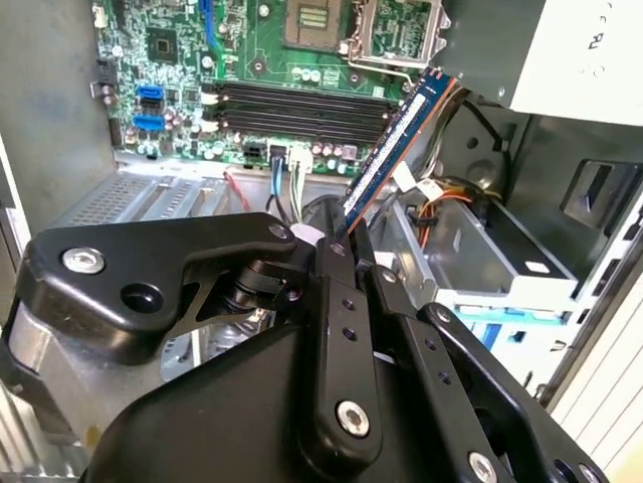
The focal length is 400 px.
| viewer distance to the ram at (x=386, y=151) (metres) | 0.143 |
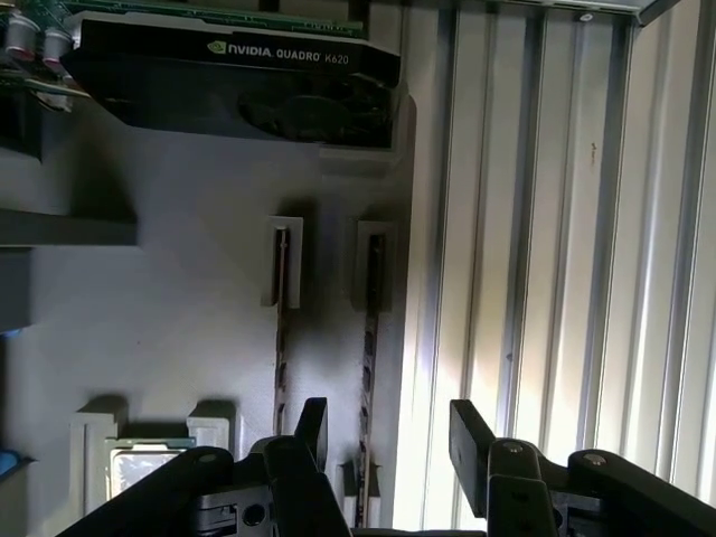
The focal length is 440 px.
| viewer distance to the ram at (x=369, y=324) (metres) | 0.187 |
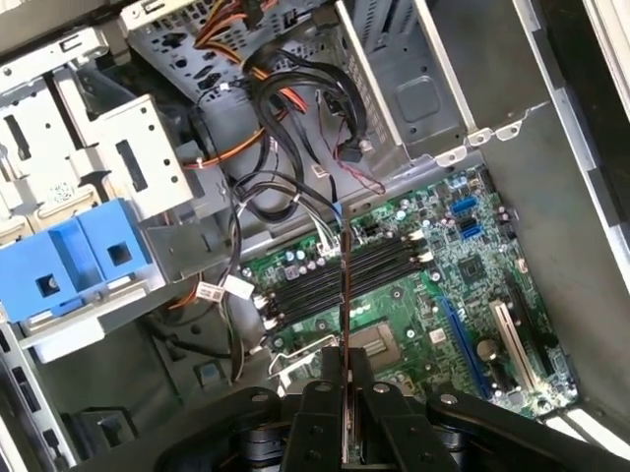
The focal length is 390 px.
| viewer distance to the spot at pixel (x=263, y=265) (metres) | 0.356 |
